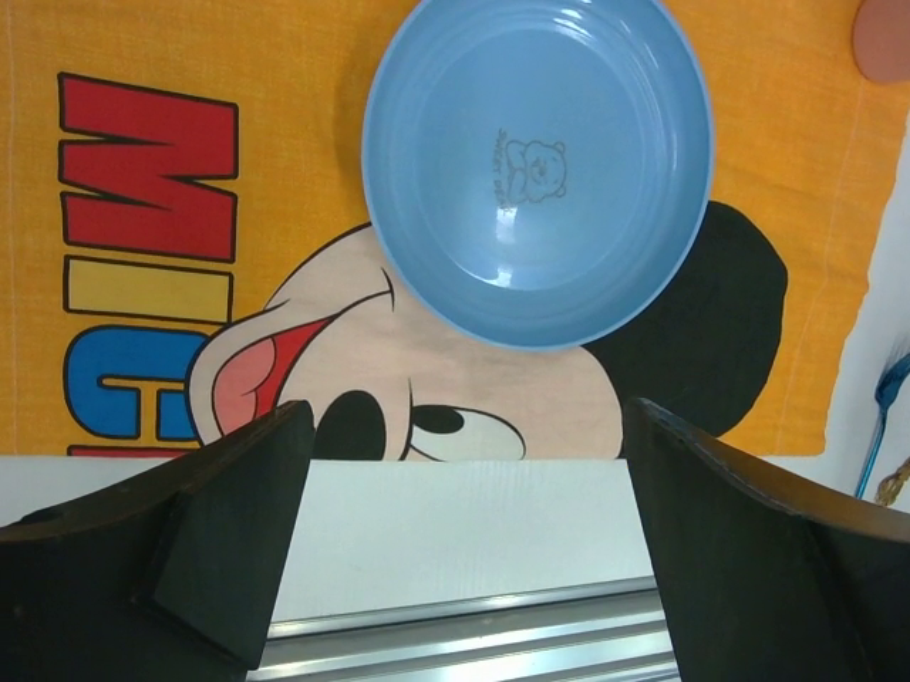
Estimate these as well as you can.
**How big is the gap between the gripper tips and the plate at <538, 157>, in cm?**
The plate is 20.4 cm away.

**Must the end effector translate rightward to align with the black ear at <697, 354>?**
yes

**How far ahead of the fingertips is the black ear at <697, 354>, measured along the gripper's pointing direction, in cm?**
15.3 cm forward.

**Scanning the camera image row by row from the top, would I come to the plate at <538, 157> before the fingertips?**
Yes.

